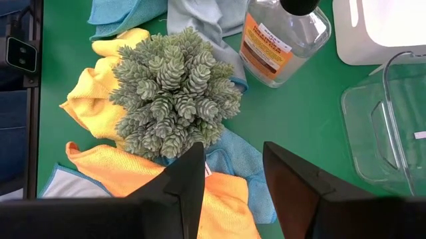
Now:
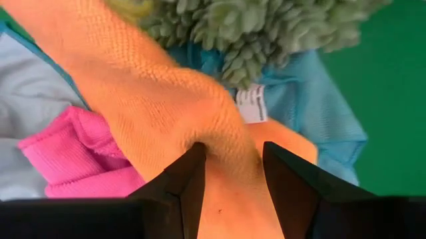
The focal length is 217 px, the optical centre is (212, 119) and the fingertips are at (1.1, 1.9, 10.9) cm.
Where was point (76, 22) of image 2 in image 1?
[118, 163]
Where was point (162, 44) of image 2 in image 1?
[150, 159]
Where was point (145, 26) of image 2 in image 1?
[142, 155]
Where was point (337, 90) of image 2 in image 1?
[250, 143]
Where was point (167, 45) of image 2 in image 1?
[152, 159]
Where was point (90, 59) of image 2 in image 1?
[123, 174]
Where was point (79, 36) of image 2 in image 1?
[117, 167]
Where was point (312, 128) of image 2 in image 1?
[241, 169]
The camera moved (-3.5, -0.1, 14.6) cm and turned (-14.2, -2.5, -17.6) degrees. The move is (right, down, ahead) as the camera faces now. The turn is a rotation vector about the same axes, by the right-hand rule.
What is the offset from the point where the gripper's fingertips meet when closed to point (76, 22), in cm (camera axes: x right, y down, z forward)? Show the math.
In image 1: (118, 163)
Lens distortion: small
Corrected for the turn = (118, 163) rotated by (14.2, 2.5, 17.6) degrees = (129, 81)
Disparity in y = 81 - 22 = 59 px
Pixels from centre = 81 - 119 = -38 px
Depth = (focal length * move down - pixels from centre * move ahead) / disparity = (217 * (-0.1) - (-38) * 14.6) / 59 = (-21.7 - (-554.8)) / 59 = 533.1 / 59 = 9.0 cm
Right of the camera = (x - centre x) * depth / focal length = (76 - 212) * 9.0 / 217 = -5.6 cm
Down from the camera = (y - centre y) * depth / focal length = (22 - 119) * 9.0 / 217 = -4.0 cm
Offset = (right, down, depth) - fingertips = (-5.6, -4.0, 9.0) - (1.1, 1.9, 10.9) = (-6.7, -5.9, -1.9) cm
If I closed now, would that point be between the fingertips? no
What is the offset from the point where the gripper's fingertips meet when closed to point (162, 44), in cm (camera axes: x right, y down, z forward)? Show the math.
In image 1: (150, 159)
Lens distortion: small
Corrected for the turn = (150, 159) rotated by (14.2, 2.5, 17.6) degrees = (159, 87)
Disparity in y = 87 - 44 = 43 px
Pixels from centre = 87 - 119 = -32 px
Depth = (focal length * move down - pixels from centre * move ahead) / disparity = (217 * (-0.1) - (-32) * 14.6) / 43 = (-21.7 - (-467.2)) / 43 = 445.5 / 43 = 10.4 cm
Right of the camera = (x - centre x) * depth / focal length = (162 - 212) * 10.4 / 217 = -2.4 cm
Down from the camera = (y - centre y) * depth / focal length = (44 - 119) * 10.4 / 217 = -3.6 cm
Offset = (right, down, depth) - fingertips = (-2.4, -3.6, 10.4) - (1.1, 1.9, 10.9) = (-3.5, -5.5, -0.5) cm
If I closed now, would that point be between the fingertips? no
